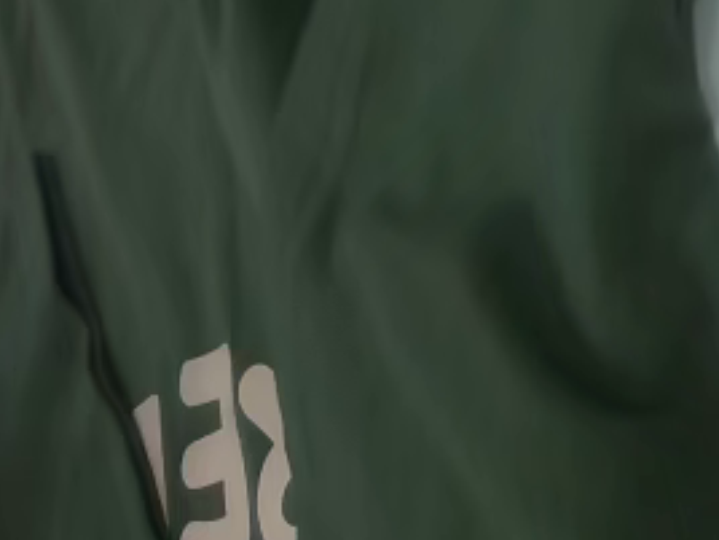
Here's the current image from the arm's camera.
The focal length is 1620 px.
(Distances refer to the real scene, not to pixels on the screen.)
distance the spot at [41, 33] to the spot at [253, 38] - 16.7 cm.
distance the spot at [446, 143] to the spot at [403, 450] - 6.0 cm.
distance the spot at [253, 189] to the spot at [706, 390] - 15.6 cm.
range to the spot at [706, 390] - 25.1 cm.
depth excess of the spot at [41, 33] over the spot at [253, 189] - 15.0 cm.
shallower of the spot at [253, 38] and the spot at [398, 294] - The spot at [398, 294].
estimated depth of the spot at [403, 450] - 31.2 cm.
